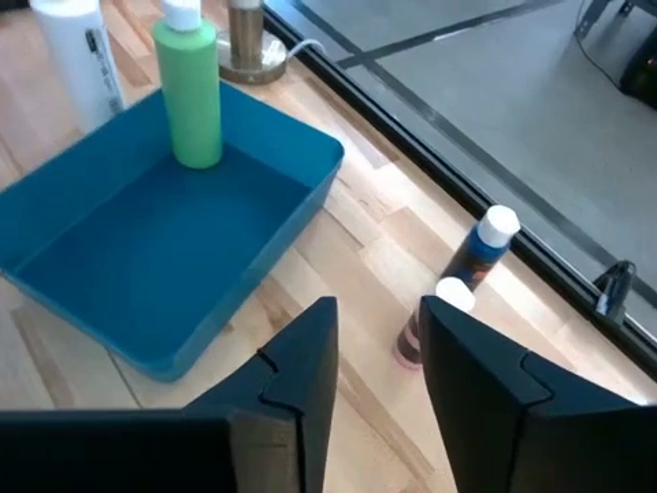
Would a sideways shift to the camera's right take the gripper away from or toward the light green bottle seen at 185,33?
away from
From the camera's view, to which side is the light green bottle seen at 185,33 displaced from the gripper, left or right?
left
